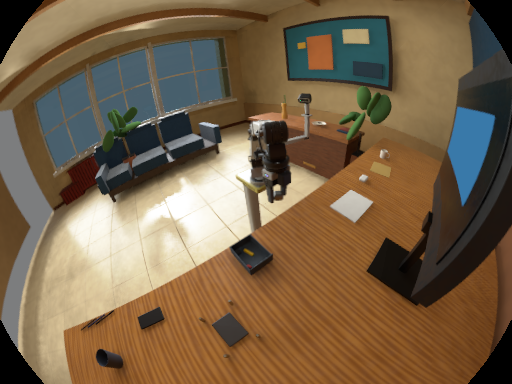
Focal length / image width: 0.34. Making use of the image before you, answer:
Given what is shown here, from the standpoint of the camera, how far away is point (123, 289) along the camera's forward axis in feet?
4.59

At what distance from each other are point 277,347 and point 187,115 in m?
4.85

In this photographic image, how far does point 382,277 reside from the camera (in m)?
0.60

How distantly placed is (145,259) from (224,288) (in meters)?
1.73

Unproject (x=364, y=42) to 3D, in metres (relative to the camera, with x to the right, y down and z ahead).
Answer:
(2.168, -2.987, 2.008)

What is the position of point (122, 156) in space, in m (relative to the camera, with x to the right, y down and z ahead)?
(-3.373, -0.897, 3.375)

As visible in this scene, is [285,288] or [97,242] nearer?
[285,288]

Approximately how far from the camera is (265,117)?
355.2 centimetres

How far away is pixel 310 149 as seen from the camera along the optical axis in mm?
2796

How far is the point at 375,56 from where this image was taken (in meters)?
2.05

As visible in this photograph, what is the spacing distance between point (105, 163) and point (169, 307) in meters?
4.39

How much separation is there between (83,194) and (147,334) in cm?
588.7

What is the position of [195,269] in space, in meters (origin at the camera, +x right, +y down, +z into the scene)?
(-0.314, 0.403, 0.795)

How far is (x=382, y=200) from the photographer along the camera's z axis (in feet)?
3.45

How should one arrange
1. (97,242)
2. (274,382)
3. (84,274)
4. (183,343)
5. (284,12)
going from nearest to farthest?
(274,382) → (183,343) → (84,274) → (97,242) → (284,12)

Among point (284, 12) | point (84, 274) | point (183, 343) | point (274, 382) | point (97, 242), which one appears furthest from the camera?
point (284, 12)

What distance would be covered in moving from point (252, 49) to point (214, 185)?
16.811 feet

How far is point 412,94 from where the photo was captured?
194.8cm

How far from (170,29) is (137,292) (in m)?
6.44

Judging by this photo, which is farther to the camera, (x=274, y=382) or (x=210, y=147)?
(x=210, y=147)

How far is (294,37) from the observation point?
3.14 m

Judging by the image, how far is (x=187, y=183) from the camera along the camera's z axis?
3198 mm

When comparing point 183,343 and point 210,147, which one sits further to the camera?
point 210,147
